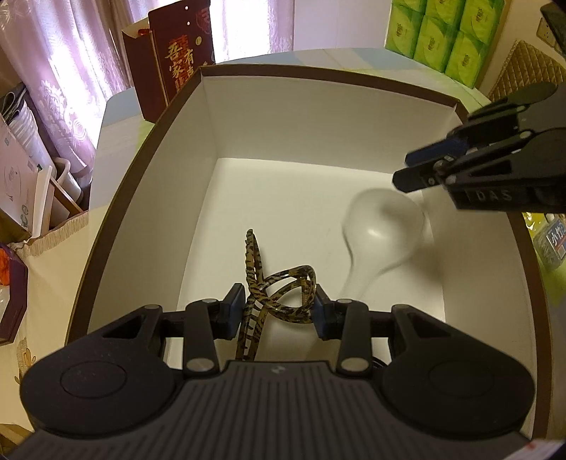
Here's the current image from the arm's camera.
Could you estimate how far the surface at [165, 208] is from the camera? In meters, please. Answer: 0.178 m
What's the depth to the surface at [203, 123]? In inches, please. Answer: 9.0 in
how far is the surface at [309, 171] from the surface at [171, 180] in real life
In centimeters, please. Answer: 15.4 cm
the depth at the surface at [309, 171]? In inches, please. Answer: 11.2 in
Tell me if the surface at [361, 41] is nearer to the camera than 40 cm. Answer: no
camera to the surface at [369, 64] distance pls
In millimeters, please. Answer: 446 mm
